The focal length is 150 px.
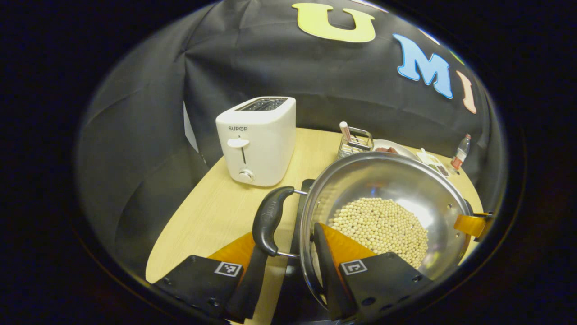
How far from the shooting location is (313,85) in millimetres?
455

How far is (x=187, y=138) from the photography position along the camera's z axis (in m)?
0.594

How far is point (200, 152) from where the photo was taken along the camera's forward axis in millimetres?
768

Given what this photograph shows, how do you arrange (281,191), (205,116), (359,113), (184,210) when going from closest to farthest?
(281,191) → (184,210) → (359,113) → (205,116)

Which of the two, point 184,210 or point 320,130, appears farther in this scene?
point 320,130

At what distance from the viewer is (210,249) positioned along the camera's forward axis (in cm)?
17.2

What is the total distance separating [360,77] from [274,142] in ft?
1.519

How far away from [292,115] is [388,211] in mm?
296

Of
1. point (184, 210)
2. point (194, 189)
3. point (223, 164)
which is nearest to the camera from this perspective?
point (184, 210)

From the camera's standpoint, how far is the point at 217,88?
1.642 ft

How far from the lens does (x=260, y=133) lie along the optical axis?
8.46 inches

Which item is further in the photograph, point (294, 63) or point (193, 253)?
point (294, 63)

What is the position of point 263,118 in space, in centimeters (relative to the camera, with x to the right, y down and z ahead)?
(-3.6, -7.9, 20.4)

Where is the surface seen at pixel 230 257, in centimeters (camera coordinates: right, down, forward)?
(-4.2, 7.6, 7.8)

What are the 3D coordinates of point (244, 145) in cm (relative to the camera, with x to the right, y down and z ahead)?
(-7.0, -3.5, 22.2)

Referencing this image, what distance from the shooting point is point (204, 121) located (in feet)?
2.027

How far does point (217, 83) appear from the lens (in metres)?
0.482

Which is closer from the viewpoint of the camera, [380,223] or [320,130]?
[380,223]

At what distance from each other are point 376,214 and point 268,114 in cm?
25.4

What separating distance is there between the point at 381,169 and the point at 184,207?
39.1 centimetres

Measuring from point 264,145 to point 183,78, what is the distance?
0.660 meters

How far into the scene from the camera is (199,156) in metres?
0.683

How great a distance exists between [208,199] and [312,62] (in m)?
0.578
